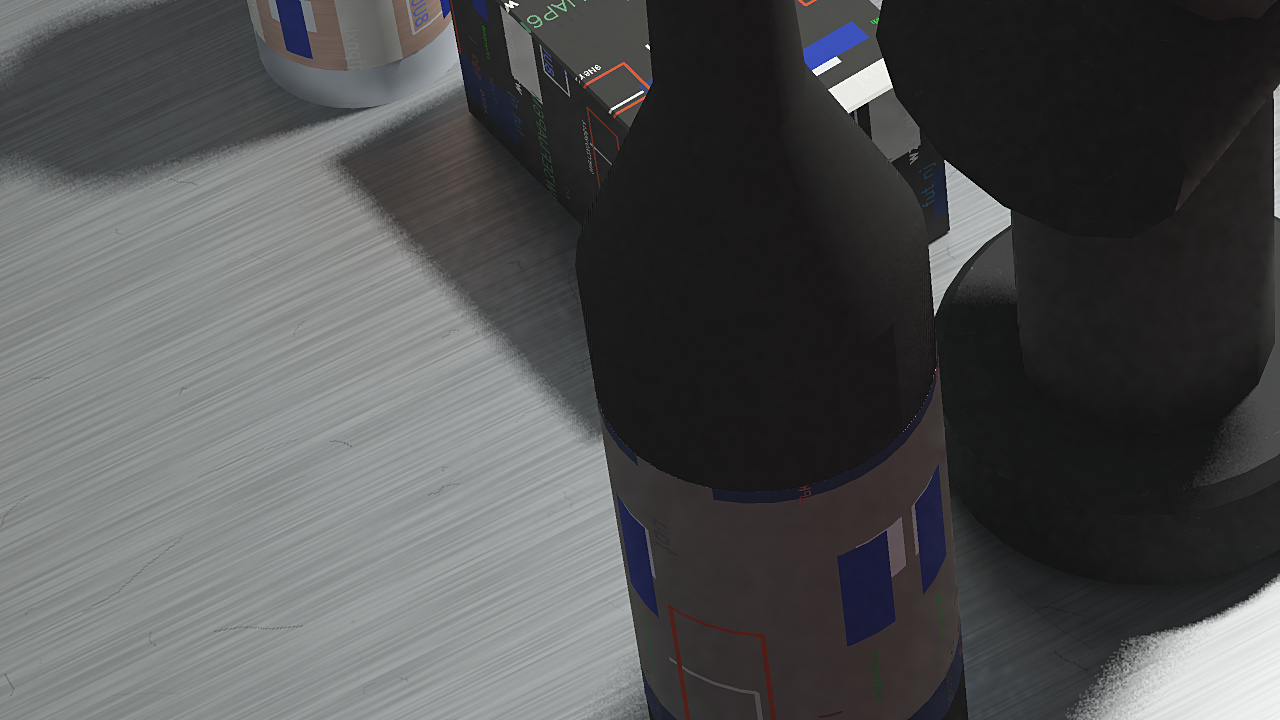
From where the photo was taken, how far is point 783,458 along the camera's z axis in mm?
1061

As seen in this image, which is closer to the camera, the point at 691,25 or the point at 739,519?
the point at 691,25

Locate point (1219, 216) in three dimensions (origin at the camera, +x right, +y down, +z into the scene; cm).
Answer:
(13.6, -3.4, 116.5)

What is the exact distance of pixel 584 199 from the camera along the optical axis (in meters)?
1.315

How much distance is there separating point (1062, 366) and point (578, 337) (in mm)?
151

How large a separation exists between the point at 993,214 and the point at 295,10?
19.6 centimetres

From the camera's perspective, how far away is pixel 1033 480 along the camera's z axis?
1.214 m

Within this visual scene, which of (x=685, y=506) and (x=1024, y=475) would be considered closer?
(x=685, y=506)

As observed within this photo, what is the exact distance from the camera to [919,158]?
50.63 inches

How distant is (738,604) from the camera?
1.100 metres

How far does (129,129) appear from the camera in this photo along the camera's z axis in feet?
4.493

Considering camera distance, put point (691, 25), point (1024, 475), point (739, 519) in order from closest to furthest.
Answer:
1. point (691, 25)
2. point (739, 519)
3. point (1024, 475)

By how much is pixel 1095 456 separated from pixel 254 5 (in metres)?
0.286

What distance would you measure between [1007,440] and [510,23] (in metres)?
0.180

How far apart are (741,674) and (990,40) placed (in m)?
0.153

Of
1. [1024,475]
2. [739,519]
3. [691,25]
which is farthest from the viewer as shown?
[1024,475]

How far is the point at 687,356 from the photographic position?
1042 mm

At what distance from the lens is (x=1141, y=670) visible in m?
1.214

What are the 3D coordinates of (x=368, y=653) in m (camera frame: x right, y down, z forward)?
(-0.068, 0.073, 1.242)

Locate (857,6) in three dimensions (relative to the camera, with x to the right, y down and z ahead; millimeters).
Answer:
(56, -91, 1280)

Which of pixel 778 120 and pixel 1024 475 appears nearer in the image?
pixel 778 120

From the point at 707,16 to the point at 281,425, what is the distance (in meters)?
0.331

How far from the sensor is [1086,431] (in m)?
1.220
